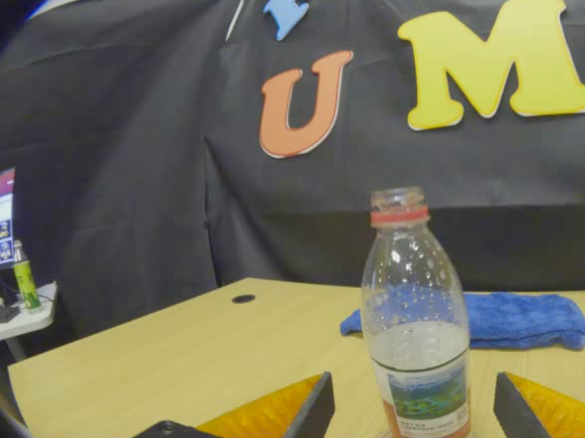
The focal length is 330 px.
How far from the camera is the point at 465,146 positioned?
0.492 metres

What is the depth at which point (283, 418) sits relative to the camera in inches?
4.07

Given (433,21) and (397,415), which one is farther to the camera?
(433,21)

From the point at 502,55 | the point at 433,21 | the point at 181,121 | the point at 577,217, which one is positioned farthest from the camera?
the point at 181,121

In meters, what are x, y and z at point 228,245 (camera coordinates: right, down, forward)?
(-0.226, 0.098, 1.086)

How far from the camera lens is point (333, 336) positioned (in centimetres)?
45.5

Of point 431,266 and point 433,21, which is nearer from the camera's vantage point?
point 431,266

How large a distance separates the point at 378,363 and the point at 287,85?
89.5 cm

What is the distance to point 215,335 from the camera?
0.544 meters

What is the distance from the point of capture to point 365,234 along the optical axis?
668mm

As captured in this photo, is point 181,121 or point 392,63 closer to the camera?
point 392,63

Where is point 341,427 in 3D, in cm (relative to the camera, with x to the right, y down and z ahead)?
(2.5, 21.8, 23.8)

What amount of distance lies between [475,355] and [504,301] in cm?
13.9

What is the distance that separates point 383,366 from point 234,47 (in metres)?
1.372

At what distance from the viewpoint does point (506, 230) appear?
1.469 feet

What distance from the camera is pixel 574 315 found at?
0.278 metres

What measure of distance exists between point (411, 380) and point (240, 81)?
3.866 feet

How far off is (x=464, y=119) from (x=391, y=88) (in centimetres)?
19.3

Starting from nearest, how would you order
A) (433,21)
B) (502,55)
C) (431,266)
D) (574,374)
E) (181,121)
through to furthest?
(431,266)
(574,374)
(502,55)
(433,21)
(181,121)

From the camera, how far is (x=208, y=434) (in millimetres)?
83

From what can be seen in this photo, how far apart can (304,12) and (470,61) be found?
2.179ft

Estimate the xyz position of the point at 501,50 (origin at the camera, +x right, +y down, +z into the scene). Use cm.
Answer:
(33.9, -37.3, 41.7)

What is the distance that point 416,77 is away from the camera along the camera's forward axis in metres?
0.562
